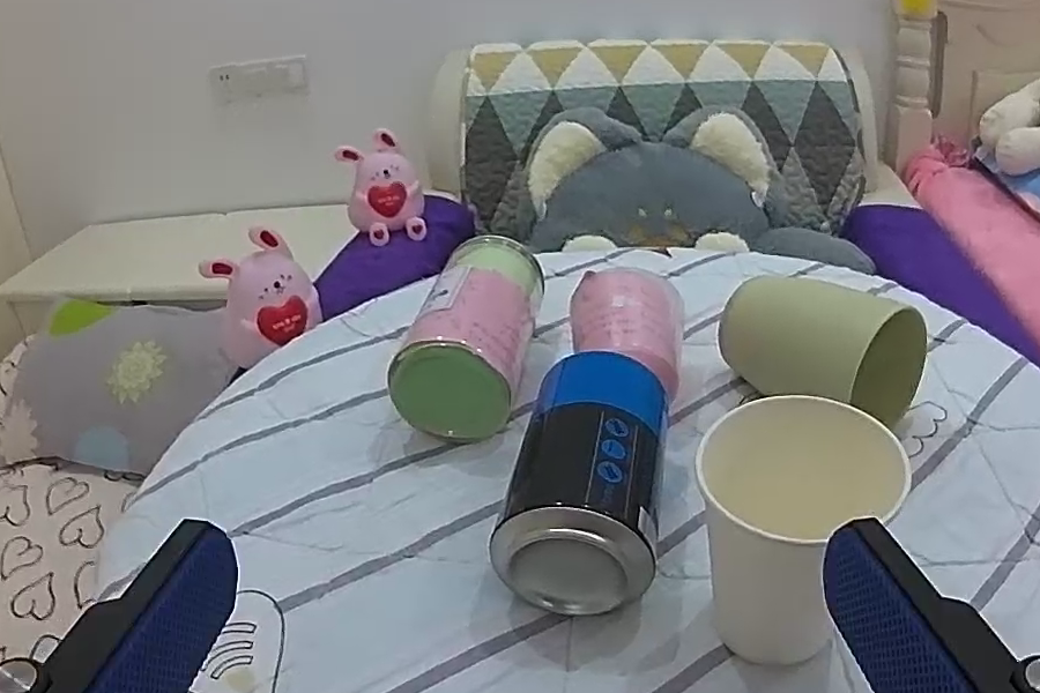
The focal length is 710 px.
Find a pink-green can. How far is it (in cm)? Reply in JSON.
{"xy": [467, 335], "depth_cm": 36.0}
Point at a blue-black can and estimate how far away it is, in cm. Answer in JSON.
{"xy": [588, 485], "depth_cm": 25.8}
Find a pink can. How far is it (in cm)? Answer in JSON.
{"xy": [629, 323], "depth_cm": 37.4}
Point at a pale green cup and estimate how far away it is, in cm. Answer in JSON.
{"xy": [825, 343], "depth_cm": 32.8}
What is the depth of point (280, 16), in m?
1.30
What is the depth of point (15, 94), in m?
1.49
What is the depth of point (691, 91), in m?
1.09
